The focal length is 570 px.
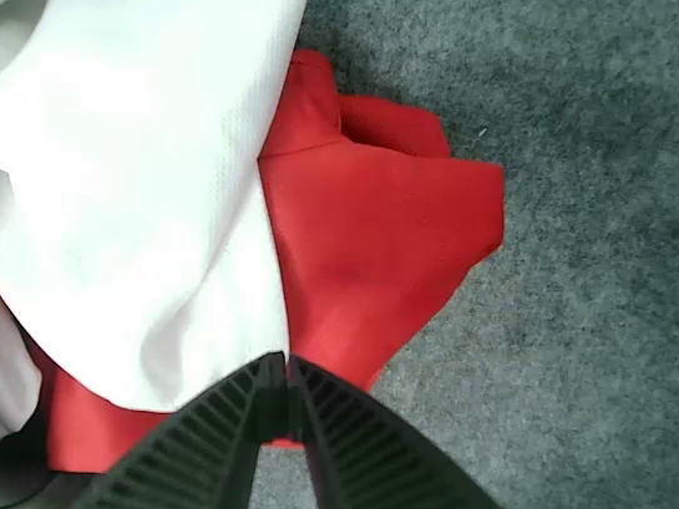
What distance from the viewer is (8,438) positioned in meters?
0.172

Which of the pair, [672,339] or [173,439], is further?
[672,339]

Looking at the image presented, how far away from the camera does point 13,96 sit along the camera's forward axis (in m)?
0.123

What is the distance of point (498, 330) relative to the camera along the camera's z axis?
211 mm

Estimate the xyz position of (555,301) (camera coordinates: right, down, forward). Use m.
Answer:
(0.078, 0.017, 0.209)

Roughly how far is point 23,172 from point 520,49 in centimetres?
14.7

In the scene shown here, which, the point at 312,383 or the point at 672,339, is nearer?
the point at 312,383

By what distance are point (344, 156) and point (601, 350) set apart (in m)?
0.133

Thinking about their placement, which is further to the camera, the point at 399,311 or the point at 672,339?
the point at 672,339

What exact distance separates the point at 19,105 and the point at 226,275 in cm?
6.0

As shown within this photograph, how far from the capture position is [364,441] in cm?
9.8

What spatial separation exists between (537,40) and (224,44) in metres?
0.103

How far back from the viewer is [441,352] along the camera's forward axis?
21.3 centimetres

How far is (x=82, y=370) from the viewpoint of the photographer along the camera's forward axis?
0.134 metres

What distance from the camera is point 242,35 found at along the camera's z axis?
13.3cm

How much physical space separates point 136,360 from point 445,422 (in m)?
0.133

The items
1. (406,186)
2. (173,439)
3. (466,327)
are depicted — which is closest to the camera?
(173,439)

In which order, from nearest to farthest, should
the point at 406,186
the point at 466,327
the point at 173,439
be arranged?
the point at 173,439 → the point at 406,186 → the point at 466,327

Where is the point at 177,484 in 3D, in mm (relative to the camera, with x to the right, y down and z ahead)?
(-26, 37, 88)

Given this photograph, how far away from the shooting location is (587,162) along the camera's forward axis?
19.5cm

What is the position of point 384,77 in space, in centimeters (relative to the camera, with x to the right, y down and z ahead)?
(1.4, -5.6, 18.4)

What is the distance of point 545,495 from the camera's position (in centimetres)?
22.7

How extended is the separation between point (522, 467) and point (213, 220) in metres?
0.163
